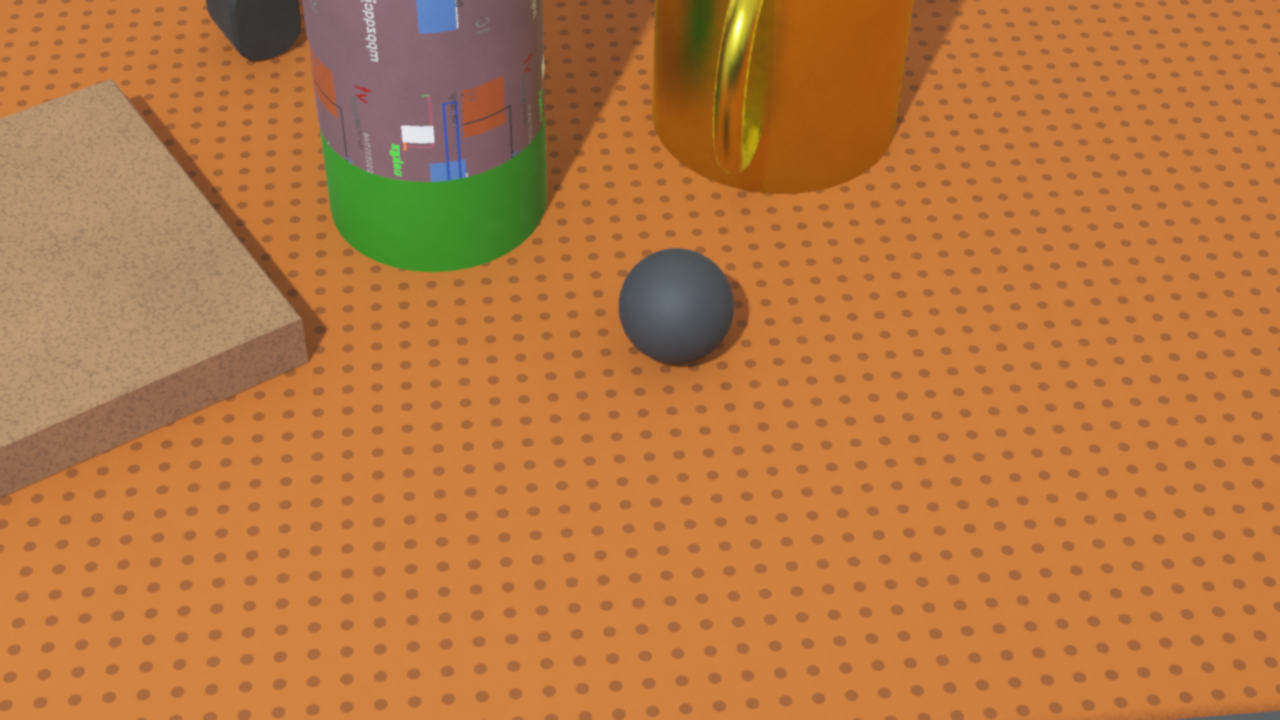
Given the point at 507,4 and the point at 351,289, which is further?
the point at 351,289

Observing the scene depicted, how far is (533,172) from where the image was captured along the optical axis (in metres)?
0.634

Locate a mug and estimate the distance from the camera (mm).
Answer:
[793,90], 636 mm

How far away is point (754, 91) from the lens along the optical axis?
25.11 inches

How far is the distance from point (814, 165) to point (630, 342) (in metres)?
0.101

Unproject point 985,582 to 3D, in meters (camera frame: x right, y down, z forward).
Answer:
(0.101, 0.065, 0.549)

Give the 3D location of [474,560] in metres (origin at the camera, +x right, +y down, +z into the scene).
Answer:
(-0.048, 0.059, 0.551)

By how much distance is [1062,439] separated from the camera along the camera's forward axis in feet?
1.932

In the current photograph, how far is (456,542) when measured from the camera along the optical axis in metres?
0.556

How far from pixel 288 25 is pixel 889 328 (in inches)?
10.24

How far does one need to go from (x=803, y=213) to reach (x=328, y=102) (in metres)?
0.170

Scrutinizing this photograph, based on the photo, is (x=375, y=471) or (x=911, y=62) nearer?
(x=375, y=471)

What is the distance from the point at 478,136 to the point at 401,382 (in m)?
0.082

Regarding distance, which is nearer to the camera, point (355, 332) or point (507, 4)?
point (507, 4)

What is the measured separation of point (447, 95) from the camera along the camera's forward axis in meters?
0.585

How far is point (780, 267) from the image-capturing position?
0.642m

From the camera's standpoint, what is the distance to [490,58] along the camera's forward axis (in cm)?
58.3

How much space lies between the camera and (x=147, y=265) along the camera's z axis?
0.606 meters
